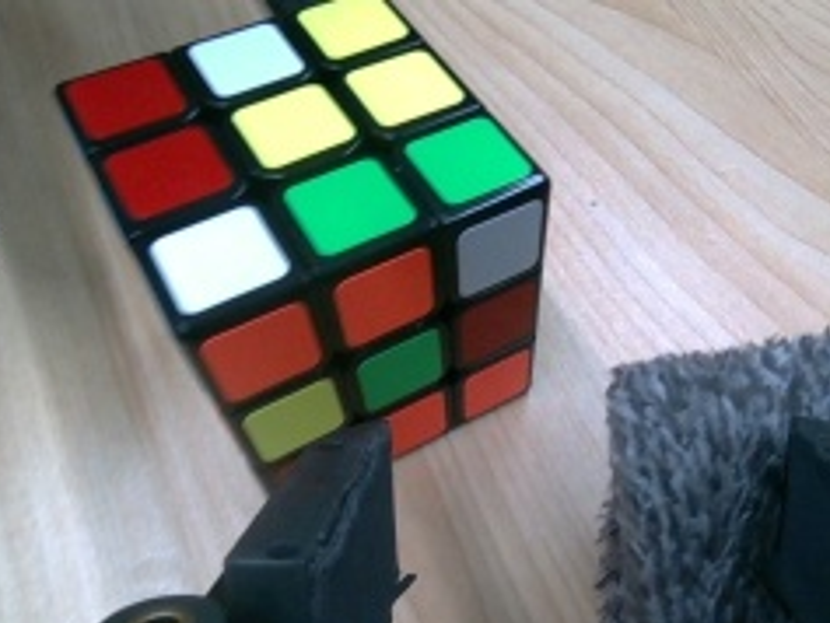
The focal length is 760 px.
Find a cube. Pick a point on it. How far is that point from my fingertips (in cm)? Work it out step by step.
Where the fingertips would meet: at (584, 463), depth ≈ 11.2 cm
Cube: at (309, 225), depth ≈ 10.4 cm
Ahead = object depth - fingertip depth = 10.4 - 11.2 = -0.8 cm
Right of the fingertips ≈ -3.8 cm
Down from the fingertips ≈ -3.3 cm
Total distance = √(ahead² + right² + down²) = √((-0.8)² + (-3.8)² + (-3.3)²) = 5.1 cm
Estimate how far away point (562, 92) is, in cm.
20.7
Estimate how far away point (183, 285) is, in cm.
9.8
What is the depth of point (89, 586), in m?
0.134
